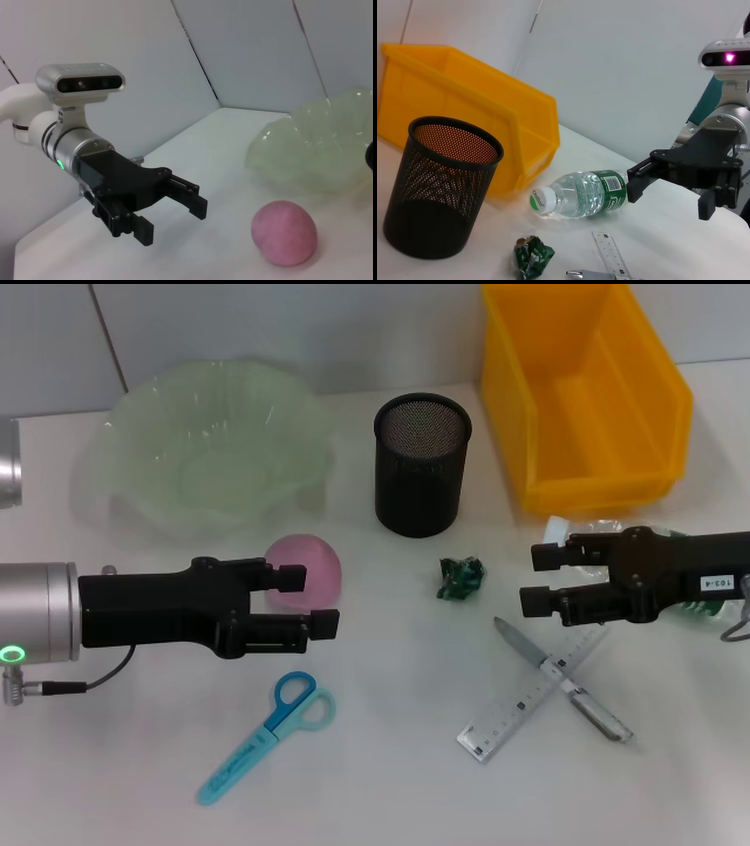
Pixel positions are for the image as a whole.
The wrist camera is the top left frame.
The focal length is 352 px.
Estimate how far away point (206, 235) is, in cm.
49.2
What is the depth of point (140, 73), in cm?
88.0
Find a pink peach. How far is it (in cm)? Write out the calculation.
Position in the image: (284, 232)
Edges: (260, 251), (309, 215)
Apparent size = √((309 − 260)² + (251 − 215)²) = 61 px
Actual size ≈ 6.5 cm
Distance from the camera = focal length × actual size ÷ apparent size = 352 × 6.5 ÷ 61 = 37.5 cm
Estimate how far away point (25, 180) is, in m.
0.817
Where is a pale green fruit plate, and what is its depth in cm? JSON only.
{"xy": [315, 151], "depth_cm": 53.9}
